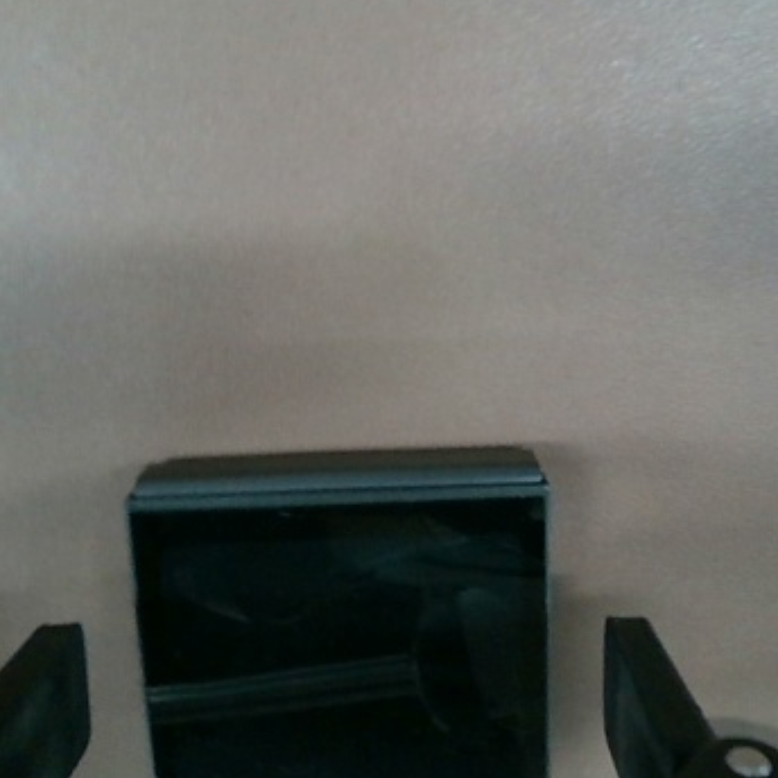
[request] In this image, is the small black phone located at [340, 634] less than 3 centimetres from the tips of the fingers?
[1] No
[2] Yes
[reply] 2
